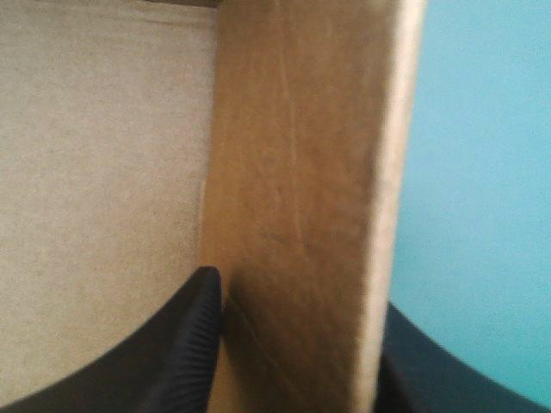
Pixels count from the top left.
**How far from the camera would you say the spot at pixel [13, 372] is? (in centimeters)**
16.5 centimeters

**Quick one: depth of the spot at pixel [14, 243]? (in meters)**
0.160 meters

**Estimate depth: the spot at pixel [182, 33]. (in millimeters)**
155 millimeters

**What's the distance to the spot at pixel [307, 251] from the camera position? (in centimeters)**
8.0 centimeters

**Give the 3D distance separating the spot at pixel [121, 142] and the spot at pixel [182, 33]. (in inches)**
1.8 inches

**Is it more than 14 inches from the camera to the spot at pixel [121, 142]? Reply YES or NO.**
NO

